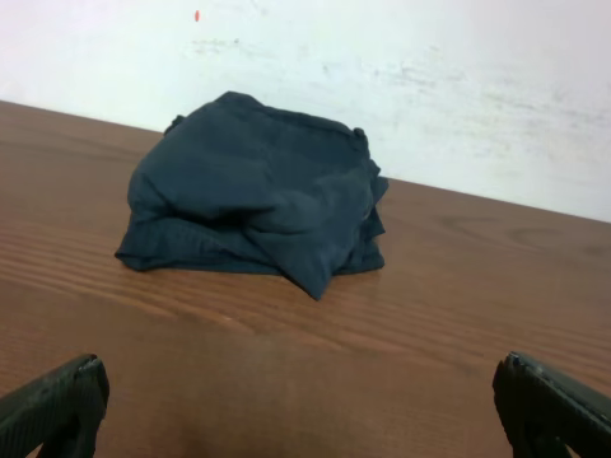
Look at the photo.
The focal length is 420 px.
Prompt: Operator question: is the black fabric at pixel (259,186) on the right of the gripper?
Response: No

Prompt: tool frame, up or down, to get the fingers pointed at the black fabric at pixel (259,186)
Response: Down

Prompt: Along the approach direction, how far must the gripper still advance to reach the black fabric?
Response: ~25.6 cm

